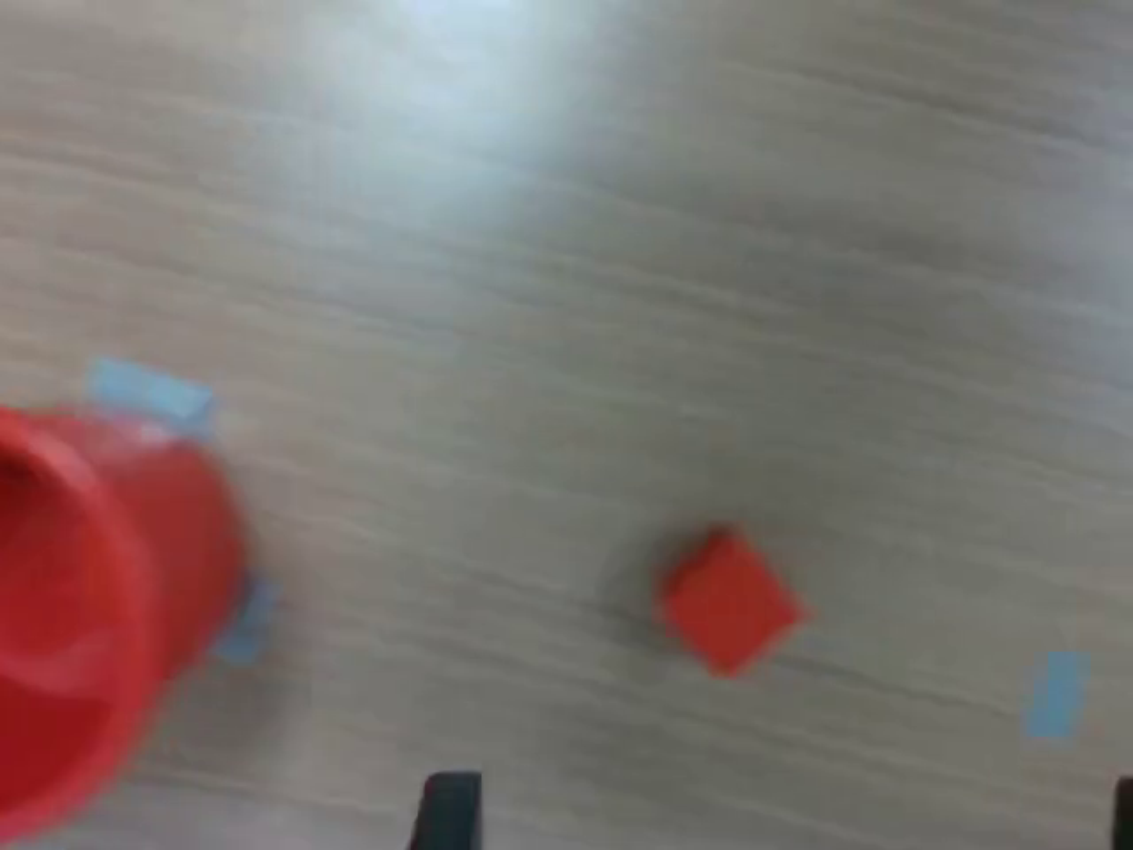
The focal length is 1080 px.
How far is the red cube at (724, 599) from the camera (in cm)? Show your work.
True size ≈ 3.0 cm
Edge pixels: (687, 559), (769, 649)
Apparent size = √((769 - 687)² + (649 - 559)²) = 122 px
Distance = focal length × true size / apparent size = 1080 × 3.0 / 122 = 26.6 cm
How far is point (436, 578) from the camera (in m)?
0.290
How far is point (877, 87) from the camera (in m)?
0.269
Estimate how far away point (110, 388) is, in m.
0.288
